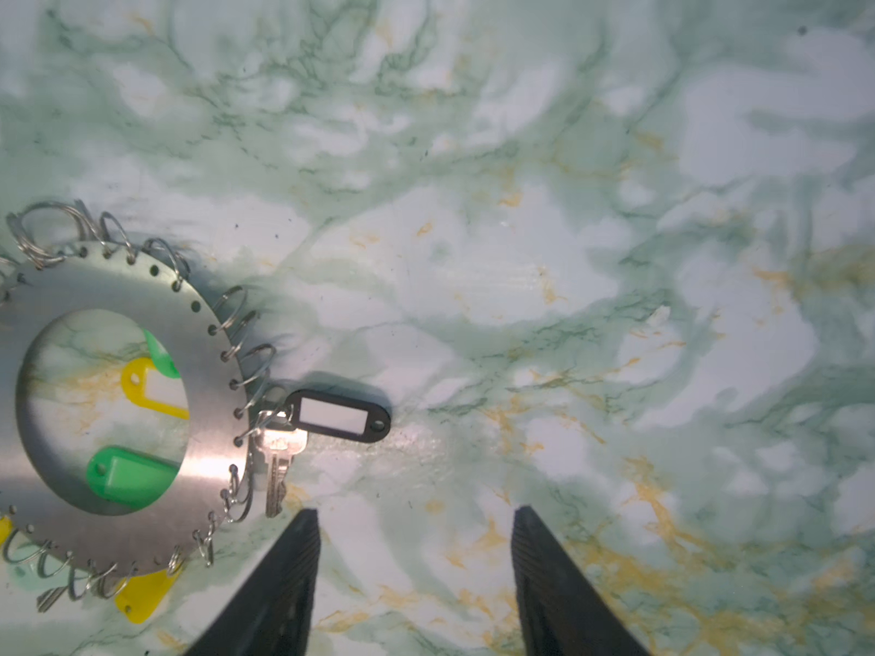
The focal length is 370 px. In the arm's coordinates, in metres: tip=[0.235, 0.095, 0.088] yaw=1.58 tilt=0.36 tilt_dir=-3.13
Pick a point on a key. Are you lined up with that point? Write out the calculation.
Key: pixel (280, 443)
Spot straight below the gripper: (410, 413)
Offset right in the picture ≈ -0.061 m
Offset up in the picture ≈ -0.012 m
Picture right, in the arm's axes = (cos(yaw), sin(yaw)) = (cos(1.58), sin(1.58)) = (-0.009, 1.000)
Picture up, in the arm's axes = (-sin(yaw), cos(yaw)) = (-1.000, -0.009)
Move = offset right · picture right + offset up · picture up = -0.061 · (-0.009, 1.000) + (-0.012) · (-1.000, -0.009) = (0.013, -0.061) m
New position = tip + move = (0.235, 0.095) + (0.013, -0.061) = (0.248, 0.034) m
Distance to move = √(0.013² + (-0.061)²) = 0.062 m
Lined up (within 0.02 m)? 0.062 ≥ 0.02, so no
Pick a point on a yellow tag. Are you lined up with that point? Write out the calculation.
Yellow tag: pixel (138, 370)
Spot straight below the gripper: (410, 413)
Offset right in the picture ≈ -0.127 m
Offset up in the picture ≈ 0.019 m
Picture right, in the arm's axes = (cos(yaw), sin(yaw)) = (cos(1.58), sin(1.58)) = (-0.009, 1.000)
Picture up, in the arm's axes = (-sin(yaw), cos(yaw)) = (-1.000, -0.009)
Move = offset right · picture right + offset up · picture up = -0.127 · (-0.009, 1.000) + 0.019 · (-1.000, -0.009) = (-0.018, -0.127) m
New position = tip + move = (0.235, 0.095) + (-0.018, -0.127) = (0.217, -0.032) m
Distance to move = √((-0.018)² + (-0.127)²) = 0.128 m
Lined up (within 0.02 m)? 0.128 ≥ 0.02, so no
